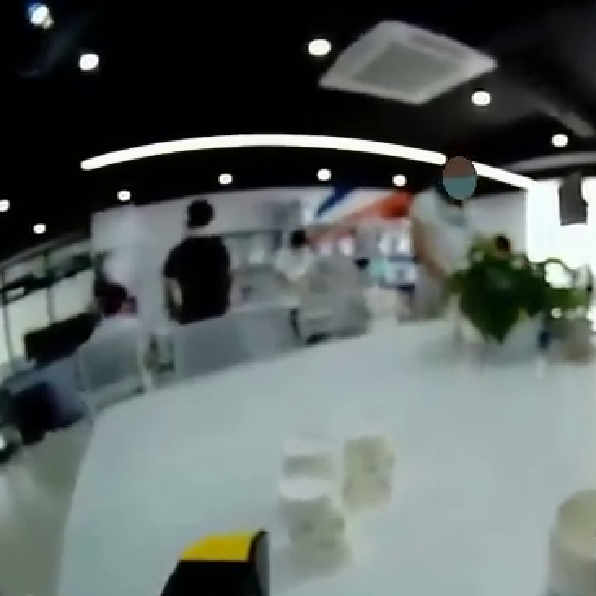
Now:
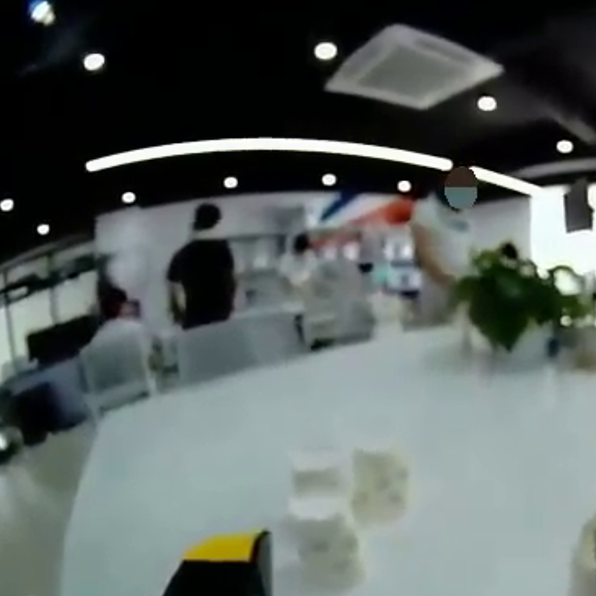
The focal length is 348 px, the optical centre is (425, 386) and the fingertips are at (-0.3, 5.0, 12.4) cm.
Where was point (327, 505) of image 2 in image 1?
[314, 487]
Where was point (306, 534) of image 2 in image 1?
[295, 515]
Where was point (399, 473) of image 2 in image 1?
[387, 459]
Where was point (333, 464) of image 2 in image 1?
[323, 451]
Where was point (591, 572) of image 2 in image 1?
[586, 564]
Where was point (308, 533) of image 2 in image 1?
[296, 513]
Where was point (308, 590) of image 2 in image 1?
[298, 571]
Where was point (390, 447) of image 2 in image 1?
[379, 434]
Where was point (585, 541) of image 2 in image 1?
[564, 523]
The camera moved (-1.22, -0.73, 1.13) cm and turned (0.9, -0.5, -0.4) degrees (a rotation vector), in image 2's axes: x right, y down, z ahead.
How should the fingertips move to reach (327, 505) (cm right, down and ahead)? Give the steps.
Match in image 1: (314, 487)
Lens distortion: too large to triangulate
Estimated depth ≈ 28.3 cm
Right of the camera ≈ -8.6 cm
Down from the camera ≈ 10.5 cm
Offset = (right, down, depth) − fingertips = (-8.6, 10.5, 28.3) − (-0.3, 5.0, 12.4) = (-8.3, 5.5, 15.9) cm
Between the fingers? no
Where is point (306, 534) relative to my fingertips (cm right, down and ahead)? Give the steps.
Match in image 1: (295, 515)
Lens distortion: too large to triangulate
Estimated depth ≈ 26.1 cm
Right of the camera ≈ -9.9 cm
Down from the camera ≈ 12.5 cm
Offset = (right, down, depth) − fingertips = (-9.9, 12.5, 26.1) − (-0.3, 5.0, 12.4) = (-9.6, 7.5, 13.7) cm
Between the fingers? no
